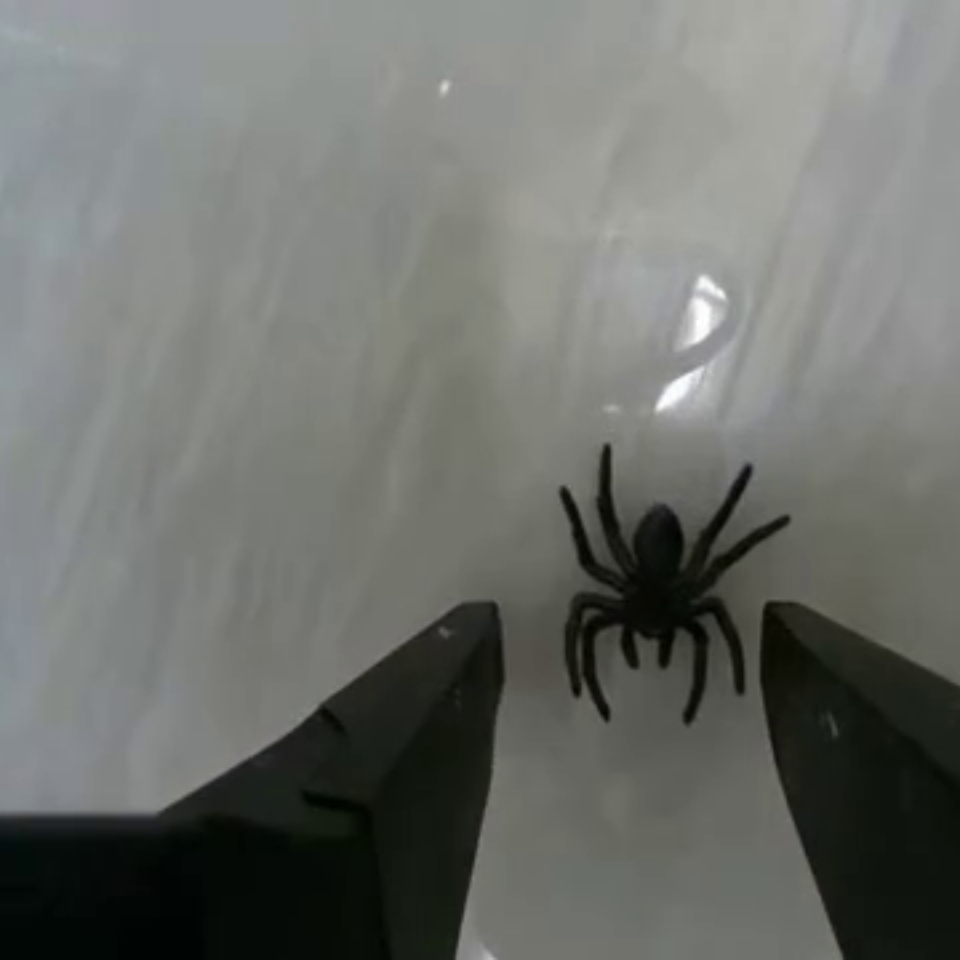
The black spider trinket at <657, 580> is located 0.008 m from the end effector's fingertips.
